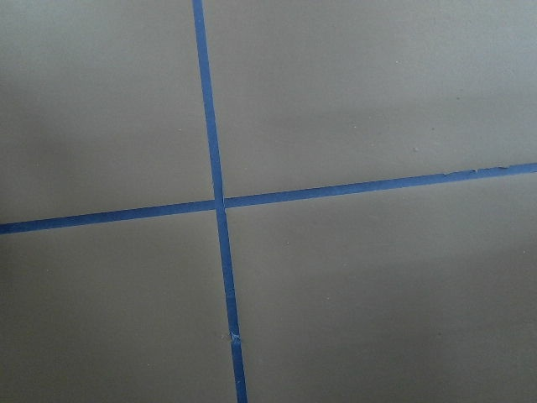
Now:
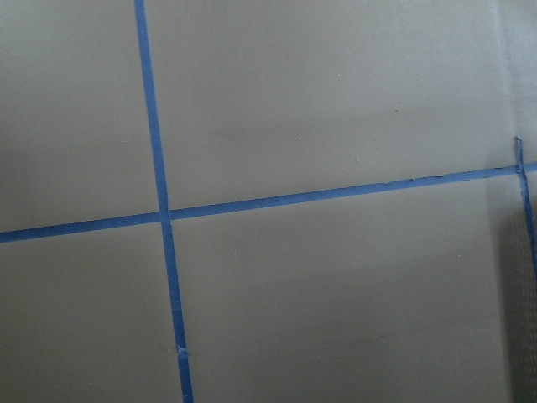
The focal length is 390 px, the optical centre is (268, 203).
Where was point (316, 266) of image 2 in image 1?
[371, 258]
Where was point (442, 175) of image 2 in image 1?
[506, 166]
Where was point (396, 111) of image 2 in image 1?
[457, 98]
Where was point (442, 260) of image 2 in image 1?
[505, 256]
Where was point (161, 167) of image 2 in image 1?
[216, 155]
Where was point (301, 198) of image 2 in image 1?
[356, 188]
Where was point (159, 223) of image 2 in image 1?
[213, 211]
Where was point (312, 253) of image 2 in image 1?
[367, 245]
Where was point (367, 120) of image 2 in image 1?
[426, 108]
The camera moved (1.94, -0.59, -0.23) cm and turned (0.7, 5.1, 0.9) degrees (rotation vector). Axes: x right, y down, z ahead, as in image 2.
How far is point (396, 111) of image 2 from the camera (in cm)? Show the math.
In image 1: (457, 98)
Lens distortion: small
Without the rotation = (457, 98) rotated by (-0.7, -5.1, -0.9) degrees = (414, 104)
Parallax in x = 414 - 396 = 18 px
Pixels from centre = 414 - 268 = 146 px
Depth = (focal length · move right - pixels from centre · move ahead) / parallax = (390 · 1.94 - 146 · (-0.23)) / 18 = (756.6 - (-33.58)) / 18 = 790.18 / 18 = 43.9 cm
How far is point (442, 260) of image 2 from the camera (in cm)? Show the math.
In image 1: (505, 256)
Lens distortion: small
Without the rotation = (505, 256) rotated by (-0.7, -5.1, -0.9) degrees = (461, 255)
Parallax in x = 461 - 442 = 19 px
Pixels from centre = 461 - 268 = 193 px
Depth = (focal length · move right - pixels from centre · move ahead) / parallax = (390 · 1.94 - 193 · (-0.23)) / 19 = (756.6 - (-44.39)) / 19 = 800.99 / 19 = 42.2 cm
